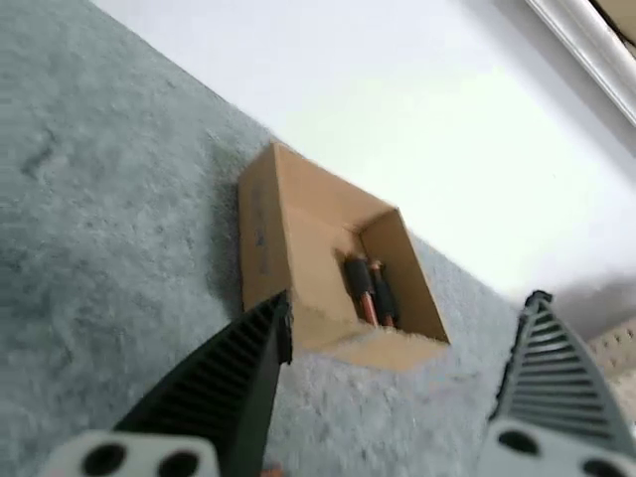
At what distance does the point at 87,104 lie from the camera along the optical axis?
0.312 m

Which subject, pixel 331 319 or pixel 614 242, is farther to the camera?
pixel 614 242

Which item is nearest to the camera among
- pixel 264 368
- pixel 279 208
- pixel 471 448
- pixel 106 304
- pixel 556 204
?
pixel 264 368

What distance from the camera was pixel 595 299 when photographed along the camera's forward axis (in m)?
0.602

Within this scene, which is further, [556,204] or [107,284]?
[556,204]

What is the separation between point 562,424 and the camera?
7.3 centimetres

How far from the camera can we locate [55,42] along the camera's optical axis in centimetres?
33.0

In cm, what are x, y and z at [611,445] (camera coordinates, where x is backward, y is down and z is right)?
(-6.8, 3.2, 4.5)

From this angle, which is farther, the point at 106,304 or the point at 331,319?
the point at 331,319

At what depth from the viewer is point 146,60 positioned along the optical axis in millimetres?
395

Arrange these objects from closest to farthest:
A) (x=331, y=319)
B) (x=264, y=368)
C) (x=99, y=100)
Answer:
(x=264, y=368)
(x=331, y=319)
(x=99, y=100)

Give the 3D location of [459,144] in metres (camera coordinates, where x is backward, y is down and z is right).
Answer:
(-0.469, -0.098, 0.147)

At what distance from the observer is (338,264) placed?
390mm

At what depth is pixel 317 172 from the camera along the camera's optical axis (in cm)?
37.5

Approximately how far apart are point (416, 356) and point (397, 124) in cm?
24.0

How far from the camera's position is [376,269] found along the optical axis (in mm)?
398

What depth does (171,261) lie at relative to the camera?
0.275 metres

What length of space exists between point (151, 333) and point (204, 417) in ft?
0.545

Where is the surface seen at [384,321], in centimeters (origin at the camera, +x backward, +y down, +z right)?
(-36.8, 6.8, 5.4)

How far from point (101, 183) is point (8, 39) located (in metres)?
0.128

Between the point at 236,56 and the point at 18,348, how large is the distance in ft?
1.054

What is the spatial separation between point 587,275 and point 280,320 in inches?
22.83

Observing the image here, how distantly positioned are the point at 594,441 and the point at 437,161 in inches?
17.24
